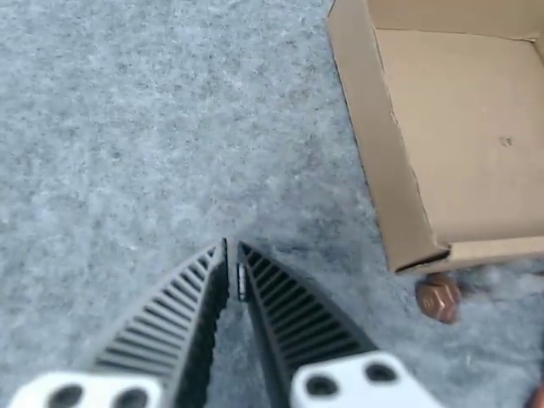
### Which object has the greater depth, the carpet at pixel column 128, row 127 or the surface at column 74, row 335?
The carpet at pixel column 128, row 127.

### Which object has the greater depth, the surface at column 466, row 59 or the surface at column 36, row 344?
The surface at column 466, row 59.

### Which object has the greater depth, the surface at column 400, row 71 or the surface at column 162, row 238?
The surface at column 400, row 71.

### What is the distance between the camera and the surface at column 38, row 104? (Unit: millimetres) Roughly is fine.
180 millimeters.

### Work out how far the surface at column 359, row 257 is from the camera's viewpoint. (Unit: millimetres) Roughly is fine.
173 millimeters.

### Roughly how far is the carpet at pixel column 128, row 127 from the surface at column 36, row 344 in the actual scene? (Unit: millimetres) Roughly is fine.
99 millimeters.

